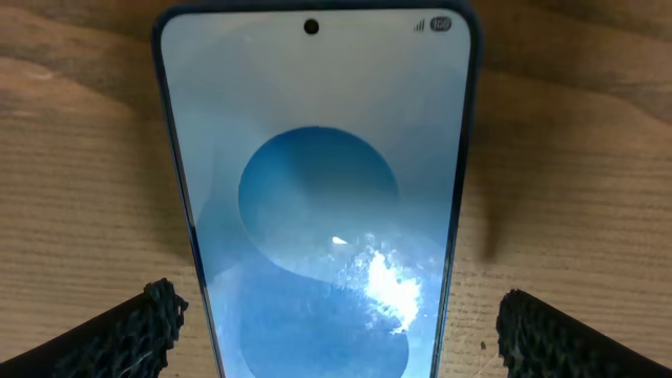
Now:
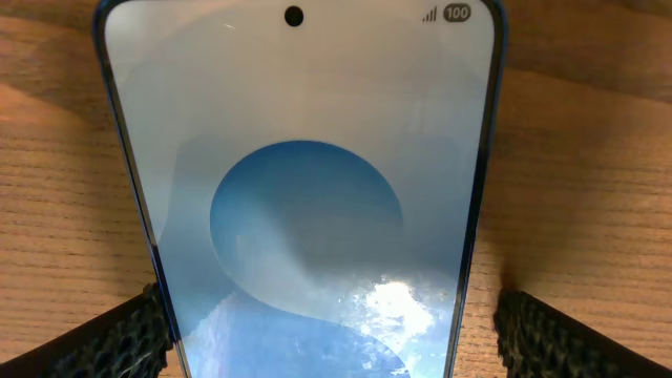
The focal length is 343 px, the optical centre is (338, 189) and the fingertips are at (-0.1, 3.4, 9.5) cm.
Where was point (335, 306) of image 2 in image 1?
[341, 270]
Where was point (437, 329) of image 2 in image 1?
[428, 290]
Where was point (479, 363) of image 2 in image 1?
[468, 329]
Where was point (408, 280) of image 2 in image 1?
[403, 248]
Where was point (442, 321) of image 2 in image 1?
[433, 284]
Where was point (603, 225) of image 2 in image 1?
[570, 203]
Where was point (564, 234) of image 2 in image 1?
[537, 211]
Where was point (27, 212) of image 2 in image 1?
[83, 190]
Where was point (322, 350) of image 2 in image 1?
[330, 310]
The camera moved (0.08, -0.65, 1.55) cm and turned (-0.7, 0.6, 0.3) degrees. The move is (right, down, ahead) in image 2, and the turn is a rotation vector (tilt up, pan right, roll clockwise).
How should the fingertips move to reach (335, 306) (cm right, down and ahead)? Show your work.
Match in image 1: (341, 270)
Lens distortion: small
With the camera's turn undone = (341, 270) rotated by (0.7, -0.6, -0.3) degrees = (338, 266)
Parallax in y = 266 - 306 = -40 px
Pixels from centre = 266 - 189 = 77 px
Depth = (focal length * move down - pixels from centre * move ahead) / parallax = (343 * (-0.65) - 77 * 1.55) / (-40) = (-222.95 - 119.35) / (-40) = -342.3 / (-40) = 8.6 cm
Right of the camera = (x - centre x) * depth / focal length = (335 - 338) * 8.6 / 343 = -0.1 cm
Down from the camera = (y - centre y) * depth / focal length = (306 - 189) * 8.6 / 343 = 2.9 cm
Offset = (right, down, depth) - fingertips = (-0.1, 2.9, 8.6) - (-0.1, 3.4, 9.5) = (0.0, -0.5, -0.9) cm
Between the fingers? yes
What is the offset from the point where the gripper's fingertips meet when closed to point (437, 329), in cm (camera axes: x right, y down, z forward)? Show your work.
Match in image 1: (428, 290)
Lens distortion: small
With the camera's turn undone = (428, 290) rotated by (0.7, -0.6, -0.3) degrees = (424, 285)
Parallax in y = 285 - 329 = -44 px
Pixels from centre = 285 - 189 = 96 px
Depth = (focal length * move down - pixels from centre * move ahead) / parallax = (343 * (-0.65) - 96 * 1.55) / (-44) = (-222.95 - 148.8) / (-44) = -371.75 / (-44) = 8.4 cm
Right of the camera = (x - centre x) * depth / focal length = (437 - 338) * 8.4 / 343 = 2.4 cm
Down from the camera = (y - centre y) * depth / focal length = (329 - 189) * 8.4 / 343 = 3.4 cm
Offset = (right, down, depth) - fingertips = (2.4, 3.4, 8.4) - (-0.1, 3.4, 9.5) = (2.5, 0.0, -1.1) cm
Between the fingers? maybe
